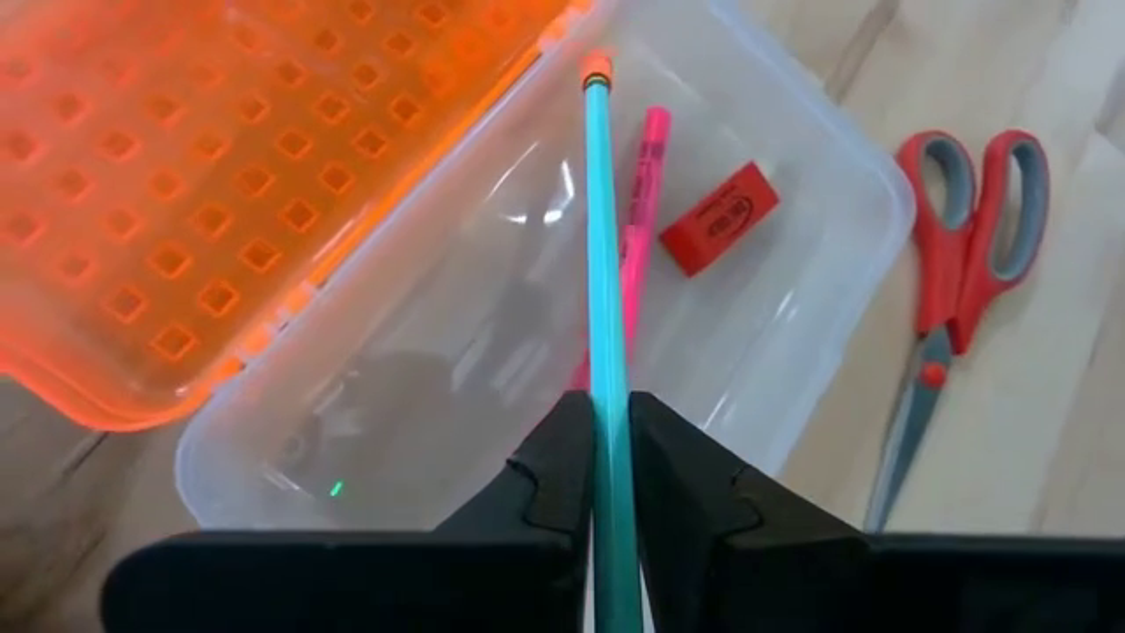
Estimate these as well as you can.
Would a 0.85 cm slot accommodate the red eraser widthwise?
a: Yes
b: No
b
